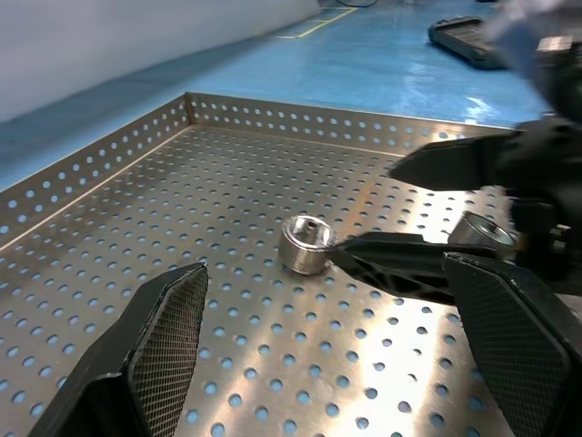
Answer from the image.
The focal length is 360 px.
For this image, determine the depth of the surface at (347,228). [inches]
That's 10.9 inches.
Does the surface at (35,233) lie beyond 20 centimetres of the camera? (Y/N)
Y.
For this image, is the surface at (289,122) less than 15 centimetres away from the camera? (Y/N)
N.
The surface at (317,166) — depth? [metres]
I'd say 0.351 metres.
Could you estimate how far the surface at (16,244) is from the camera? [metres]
It's about 0.296 metres away.
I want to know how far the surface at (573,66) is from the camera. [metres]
The depth is 0.102 metres.
